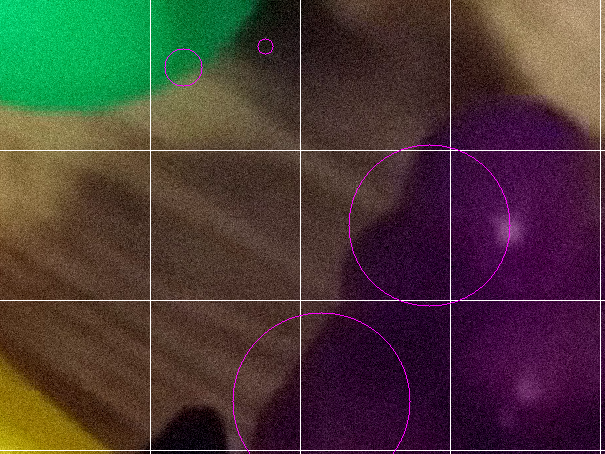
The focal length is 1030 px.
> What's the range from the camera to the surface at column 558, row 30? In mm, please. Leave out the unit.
167
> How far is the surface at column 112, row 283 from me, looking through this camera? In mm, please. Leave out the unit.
202
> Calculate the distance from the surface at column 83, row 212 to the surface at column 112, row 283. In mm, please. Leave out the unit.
15
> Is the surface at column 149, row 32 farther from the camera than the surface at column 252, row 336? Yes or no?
no
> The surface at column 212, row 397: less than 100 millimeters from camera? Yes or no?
no
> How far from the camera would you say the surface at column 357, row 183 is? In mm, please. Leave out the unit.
183
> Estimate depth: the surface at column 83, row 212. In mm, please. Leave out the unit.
199
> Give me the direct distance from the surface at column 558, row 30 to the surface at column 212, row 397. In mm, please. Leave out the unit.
98
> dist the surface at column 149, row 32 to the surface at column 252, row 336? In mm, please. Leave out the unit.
77
